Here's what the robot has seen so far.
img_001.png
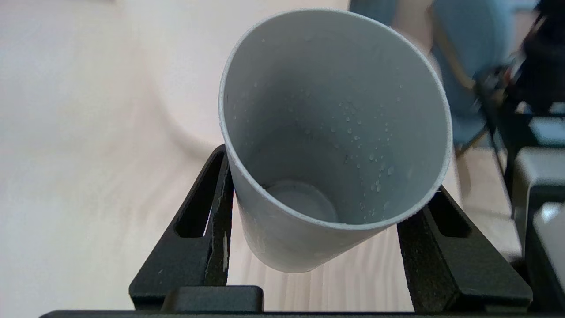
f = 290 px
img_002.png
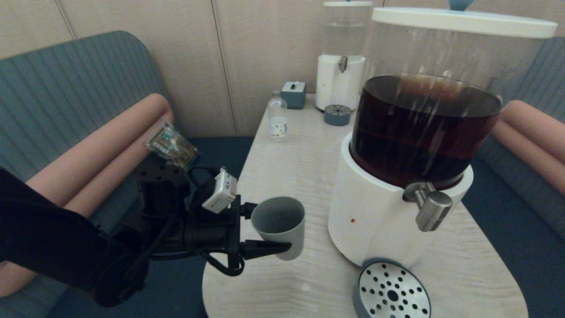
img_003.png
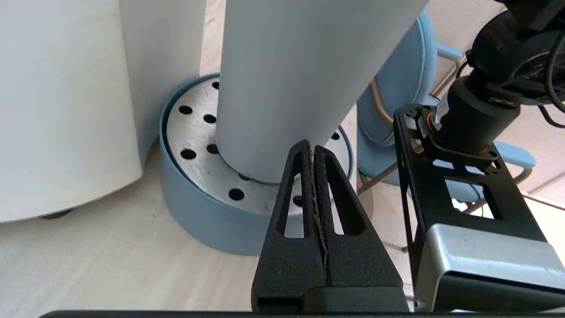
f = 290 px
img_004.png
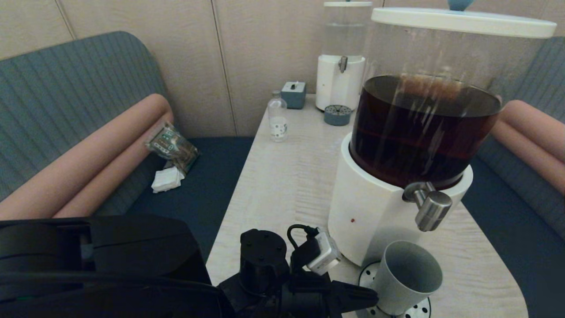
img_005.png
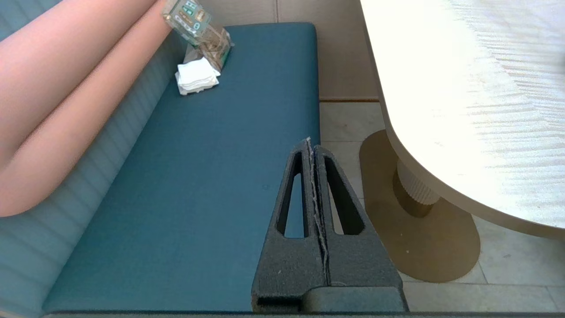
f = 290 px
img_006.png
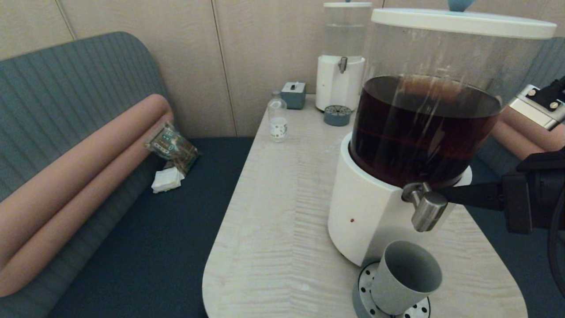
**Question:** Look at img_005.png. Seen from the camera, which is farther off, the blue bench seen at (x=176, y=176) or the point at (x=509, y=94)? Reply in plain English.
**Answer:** the blue bench seen at (x=176, y=176)

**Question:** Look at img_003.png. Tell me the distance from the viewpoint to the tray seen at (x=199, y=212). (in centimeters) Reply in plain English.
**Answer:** That's 15.5 cm.

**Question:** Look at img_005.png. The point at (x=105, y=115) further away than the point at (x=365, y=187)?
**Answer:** no

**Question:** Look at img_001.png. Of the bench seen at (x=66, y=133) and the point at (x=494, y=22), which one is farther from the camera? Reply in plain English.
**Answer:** The point at (x=494, y=22) is the farther one.

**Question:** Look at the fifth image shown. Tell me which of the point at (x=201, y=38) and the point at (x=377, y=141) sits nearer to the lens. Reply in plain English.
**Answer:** Closer: the point at (x=201, y=38)

